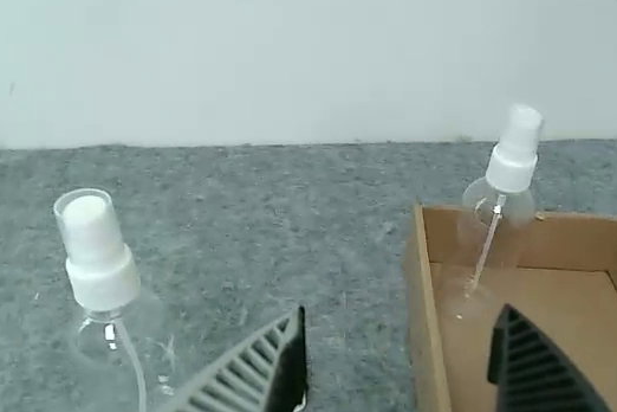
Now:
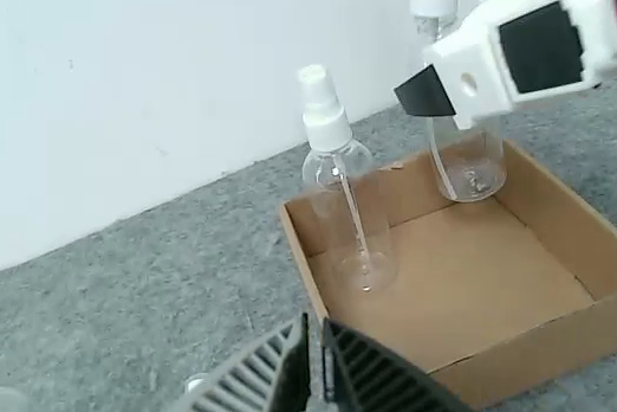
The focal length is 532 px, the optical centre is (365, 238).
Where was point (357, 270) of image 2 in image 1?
[458, 294]
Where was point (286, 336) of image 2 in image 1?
on the gripper
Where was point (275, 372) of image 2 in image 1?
on the gripper
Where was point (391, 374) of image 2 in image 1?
on the gripper
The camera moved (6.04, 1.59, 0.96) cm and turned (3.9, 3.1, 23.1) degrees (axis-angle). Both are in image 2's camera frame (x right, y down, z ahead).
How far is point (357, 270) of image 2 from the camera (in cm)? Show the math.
In image 1: (458, 294)
Lens distortion: small
With the camera's turn undone = (458, 294) rotated by (-3.9, -3.1, -23.1) degrees = (452, 294)
Disparity in x = 452 - 357 = 95 px
Pixels from centre = 452 - 365 = 87 px
Depth = (focal length * move right - pixels from centre * move ahead) / disparity = (532 * 6.04 - 87 * 0.96) / 95 = (3213.28 - 83.52) / 95 = 3129.76 / 95 = 32.9 cm
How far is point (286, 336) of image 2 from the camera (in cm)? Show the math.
In image 1: it moves with the camera, so can't triangulate
Estimated depth ~ 11.9 cm
